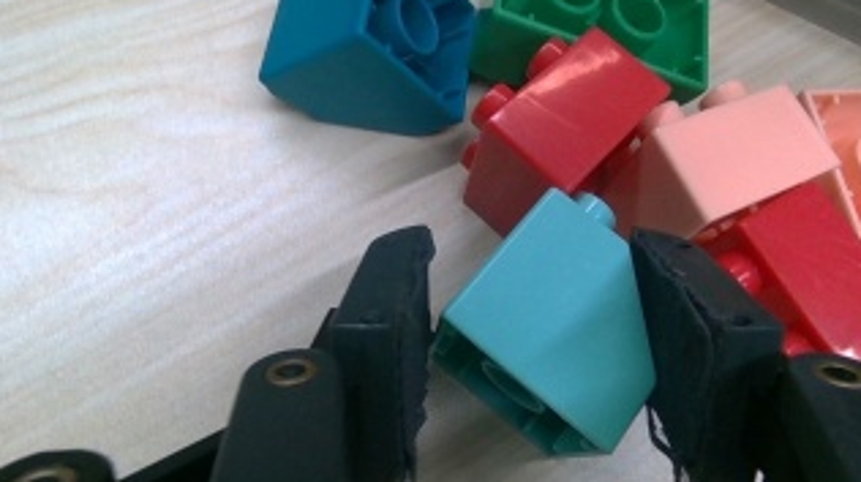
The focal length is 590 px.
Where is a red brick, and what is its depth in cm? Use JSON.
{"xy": [562, 126], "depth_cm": 10.4}
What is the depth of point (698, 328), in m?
0.072
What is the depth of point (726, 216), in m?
0.102
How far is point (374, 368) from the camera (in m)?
0.072
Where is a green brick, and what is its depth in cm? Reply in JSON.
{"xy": [592, 4], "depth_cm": 12.4}
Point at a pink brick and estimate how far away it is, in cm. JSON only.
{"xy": [720, 159], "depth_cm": 10.5}
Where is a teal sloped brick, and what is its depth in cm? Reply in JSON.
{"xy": [551, 322], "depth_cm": 8.4}
